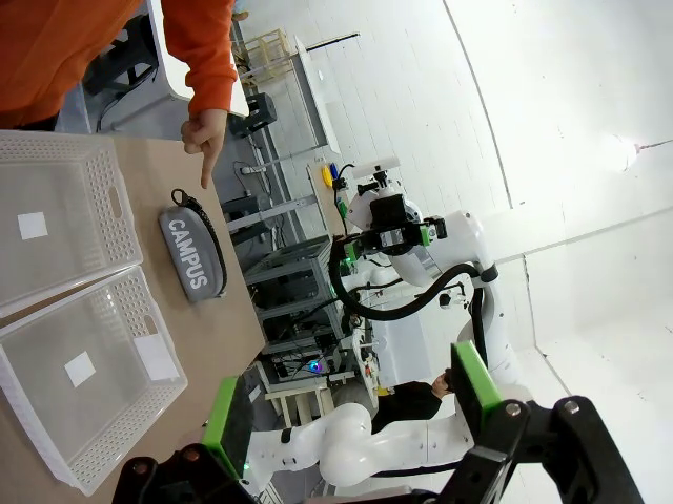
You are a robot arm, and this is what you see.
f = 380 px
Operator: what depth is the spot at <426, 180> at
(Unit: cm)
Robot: about 422.1 cm
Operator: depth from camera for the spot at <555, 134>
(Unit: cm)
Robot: about 376.1 cm
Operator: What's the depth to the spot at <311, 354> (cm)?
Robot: about 273.1 cm
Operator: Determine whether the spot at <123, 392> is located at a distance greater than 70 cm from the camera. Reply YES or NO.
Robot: NO
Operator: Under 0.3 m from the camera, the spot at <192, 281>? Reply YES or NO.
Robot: NO
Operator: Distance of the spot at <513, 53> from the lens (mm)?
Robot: about 3633 mm
